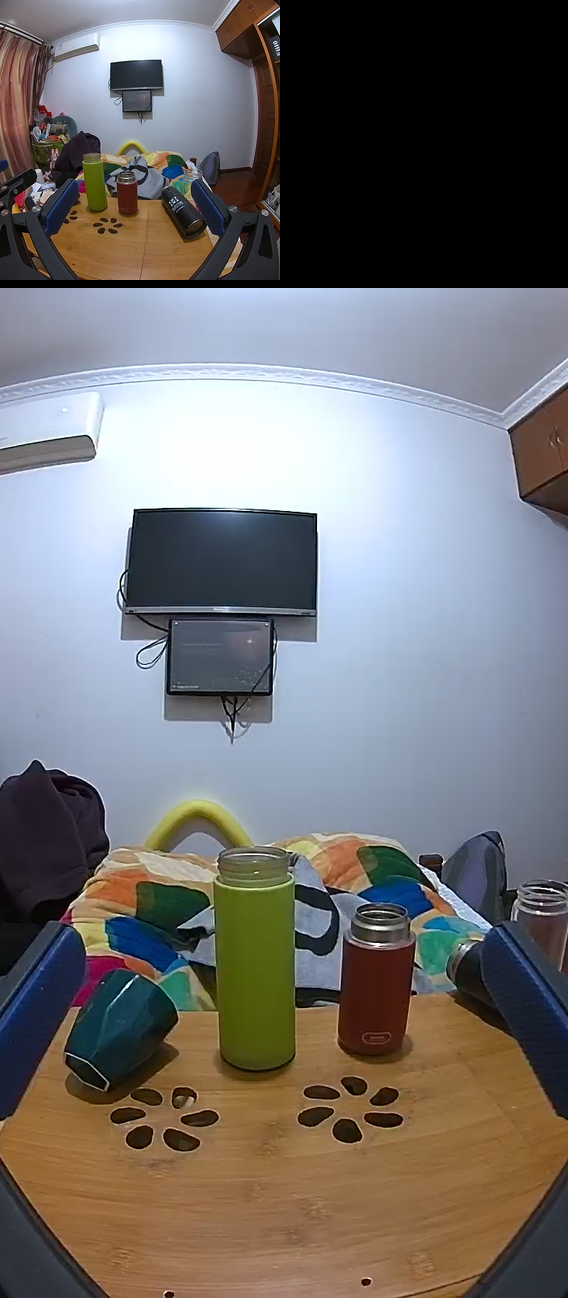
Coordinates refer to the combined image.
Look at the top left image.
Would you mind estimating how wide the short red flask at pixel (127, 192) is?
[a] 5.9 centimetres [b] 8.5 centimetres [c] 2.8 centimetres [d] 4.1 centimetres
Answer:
a
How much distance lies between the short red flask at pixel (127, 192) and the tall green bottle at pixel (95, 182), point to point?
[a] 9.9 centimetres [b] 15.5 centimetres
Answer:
a
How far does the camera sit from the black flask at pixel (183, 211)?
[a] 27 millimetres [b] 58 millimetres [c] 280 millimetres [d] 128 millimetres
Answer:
c
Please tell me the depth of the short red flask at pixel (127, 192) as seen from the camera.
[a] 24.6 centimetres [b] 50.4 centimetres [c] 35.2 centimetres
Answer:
c
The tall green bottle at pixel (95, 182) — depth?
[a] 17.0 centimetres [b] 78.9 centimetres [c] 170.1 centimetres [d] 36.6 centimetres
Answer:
d
